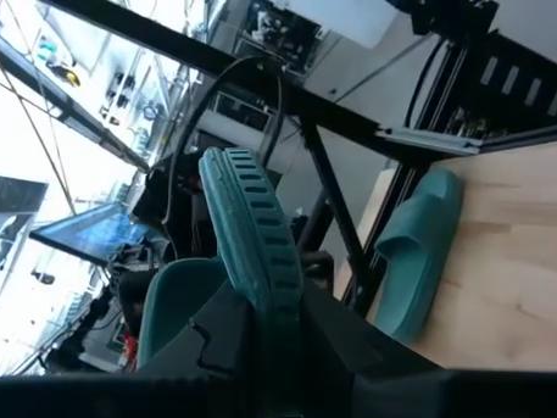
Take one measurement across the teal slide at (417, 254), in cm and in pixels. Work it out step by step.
Real size ≈ 9.2 cm
Opposite edges: (378, 241), (445, 263)
Size in the image = √((445 - 378)² + (263 - 241)²) = 71 px
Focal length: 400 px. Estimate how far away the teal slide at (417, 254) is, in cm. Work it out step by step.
Depth = focal length × real size / size in the image = 400 × 9.2 / 71 = 51.8 cm
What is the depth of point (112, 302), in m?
1.164
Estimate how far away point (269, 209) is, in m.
0.103
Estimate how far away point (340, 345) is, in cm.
6.7
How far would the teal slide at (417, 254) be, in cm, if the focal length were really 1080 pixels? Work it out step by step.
Depth = focal length × real size / size in the image = 1080 × 9.2 / 71 = 139.9 cm
